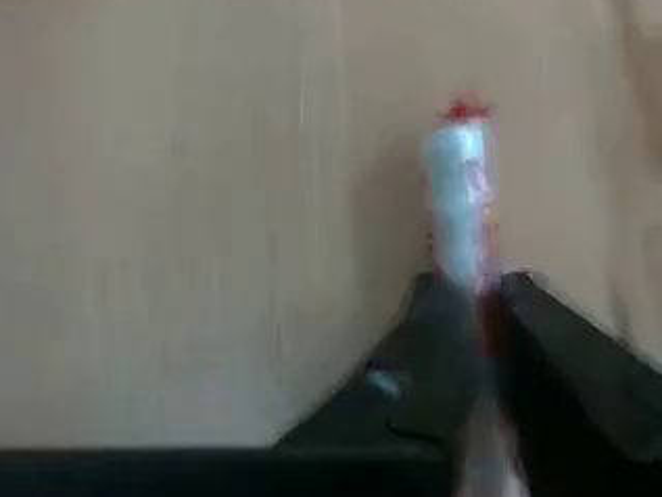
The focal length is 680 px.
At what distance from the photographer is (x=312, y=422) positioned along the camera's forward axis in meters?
0.064

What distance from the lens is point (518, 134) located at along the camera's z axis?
12.2cm

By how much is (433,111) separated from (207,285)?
0.166 ft

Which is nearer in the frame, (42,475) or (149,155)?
(42,475)

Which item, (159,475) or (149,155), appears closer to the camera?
(159,475)

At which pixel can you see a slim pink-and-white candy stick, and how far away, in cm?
(460, 199), 11.2 cm

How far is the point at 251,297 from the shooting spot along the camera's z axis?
0.387 feet

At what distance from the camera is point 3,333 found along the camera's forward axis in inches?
4.68

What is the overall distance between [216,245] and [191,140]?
0.80 inches

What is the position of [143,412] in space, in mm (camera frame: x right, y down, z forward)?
(-29, 25, 114)

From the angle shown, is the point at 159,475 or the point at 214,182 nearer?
the point at 159,475

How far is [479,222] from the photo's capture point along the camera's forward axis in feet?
0.366

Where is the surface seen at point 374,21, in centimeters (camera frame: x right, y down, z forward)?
(0.9, -4.4, 13.0)

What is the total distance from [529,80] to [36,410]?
101mm

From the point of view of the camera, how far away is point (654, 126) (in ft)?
0.398

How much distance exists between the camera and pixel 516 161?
0.121 meters

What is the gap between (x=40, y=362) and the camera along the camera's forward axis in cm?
11.7

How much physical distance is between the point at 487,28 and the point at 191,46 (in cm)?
5.7
